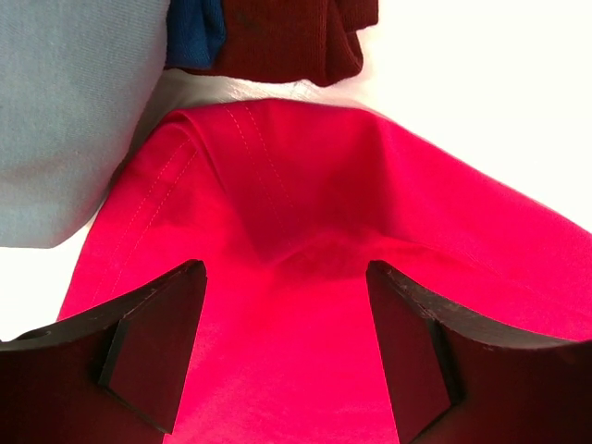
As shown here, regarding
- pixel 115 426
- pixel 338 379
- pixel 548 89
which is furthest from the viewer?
pixel 338 379

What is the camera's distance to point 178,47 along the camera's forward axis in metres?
0.100

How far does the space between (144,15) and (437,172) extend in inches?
4.43

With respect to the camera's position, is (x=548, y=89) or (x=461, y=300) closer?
(x=548, y=89)

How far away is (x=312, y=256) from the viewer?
165 millimetres

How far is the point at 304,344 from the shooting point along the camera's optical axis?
187mm

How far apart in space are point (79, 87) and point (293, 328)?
13.8 cm

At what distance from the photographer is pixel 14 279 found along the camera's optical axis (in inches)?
7.65

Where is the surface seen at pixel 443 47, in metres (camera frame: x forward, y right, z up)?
(0.123, 0.050, 0.062)

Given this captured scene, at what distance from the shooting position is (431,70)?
12.6 centimetres

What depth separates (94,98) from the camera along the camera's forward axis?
9.4 cm

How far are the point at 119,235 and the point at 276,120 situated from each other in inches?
3.70

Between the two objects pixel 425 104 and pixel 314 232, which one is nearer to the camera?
pixel 425 104

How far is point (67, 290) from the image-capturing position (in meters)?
0.194

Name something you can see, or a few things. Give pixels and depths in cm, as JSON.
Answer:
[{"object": "double-stitched hem", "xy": [186, 157], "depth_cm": 15.3}]

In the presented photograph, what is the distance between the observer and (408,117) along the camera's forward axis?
0.134 m

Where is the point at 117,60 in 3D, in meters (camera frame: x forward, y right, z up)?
(0.088, -0.044, 0.041)

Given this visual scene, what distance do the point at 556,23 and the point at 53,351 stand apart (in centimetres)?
16.3
